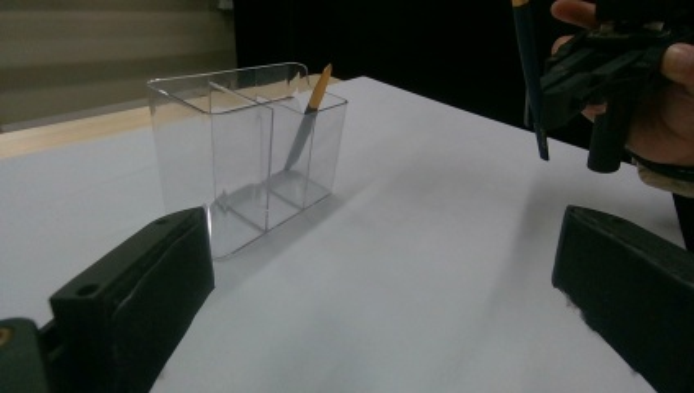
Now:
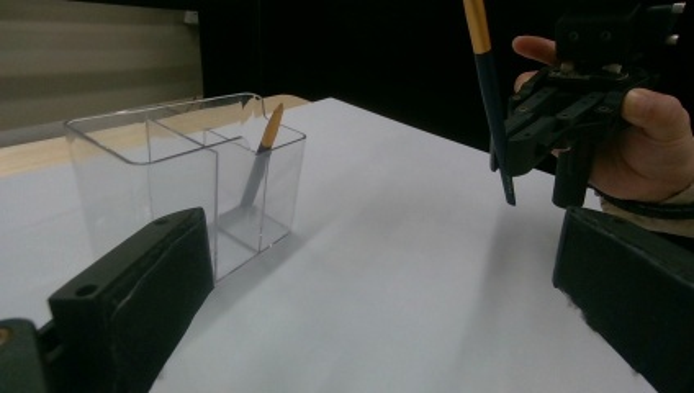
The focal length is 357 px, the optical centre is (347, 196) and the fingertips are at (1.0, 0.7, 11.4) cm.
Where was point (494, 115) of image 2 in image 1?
[530, 69]
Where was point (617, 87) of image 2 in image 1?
[658, 44]
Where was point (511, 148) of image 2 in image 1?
[546, 101]
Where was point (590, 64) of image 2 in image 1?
[630, 24]
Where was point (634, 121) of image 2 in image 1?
[673, 78]
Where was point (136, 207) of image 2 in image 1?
[204, 156]
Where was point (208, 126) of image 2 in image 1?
[260, 94]
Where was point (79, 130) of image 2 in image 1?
[157, 89]
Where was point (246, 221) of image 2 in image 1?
[291, 183]
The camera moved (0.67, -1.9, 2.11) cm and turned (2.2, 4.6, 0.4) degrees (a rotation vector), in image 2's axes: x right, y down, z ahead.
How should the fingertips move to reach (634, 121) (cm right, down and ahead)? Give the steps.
Same point in image 1: (673, 78)
Lens distortion: small
Without the rotation = (673, 78) rotated by (-2.2, -4.6, -0.4) degrees = (620, 98)
Disparity in y = 98 − 121 = -23 px
Pixels from centre = 98 − 196 = -98 px
Depth = (focal length × move down − pixels from centre × move ahead) / disparity = (357 × (-1.9) − (-98) × 2.11) / (-23) = (-678.3 − (-206.78)) / (-23) = -471.52 / (-23) = 20.5 cm
Right of the camera ≈ 16.7 cm
Down from the camera ≈ -4.3 cm
From the fingertips = (right, down, depth) − fingertips = (16.7, -4.3, 20.5) − (1.0, 0.7, 11.4) = (15.7, -5.0, 9.1) cm
Between the fingers? no
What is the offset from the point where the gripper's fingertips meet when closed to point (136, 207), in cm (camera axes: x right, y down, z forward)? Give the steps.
Same point in image 1: (204, 156)
Lens distortion: small
Without the rotation = (204, 156) rotated by (-2.2, -4.6, -0.4) degrees = (170, 170)
Disparity in y = 170 − 207 = -37 px
Pixels from centre = 170 − 196 = -26 px
Depth = (focal length × move down − pixels from centre × move ahead) / disparity = (357 × (-1.9) − (-26) × 2.11) / (-37) = (-678.3 − (-54.86)) / (-37) = -623.44 / (-37) = 16.8 cm
Right of the camera = (x − centre x) × depth / focal length = (136 − 347) × 16.8 / 357 = -9.9 cm
Down from the camera = (y − centre y) × depth / focal length = (207 − 196) × 16.8 / 357 = 0.5 cm
From the fingertips = (right, down, depth) − fingertips = (-9.9, 0.5, 16.8) − (1.0, 0.7, 11.4) = (-10.9, -0.2, 5.4) cm
Between the fingers? no
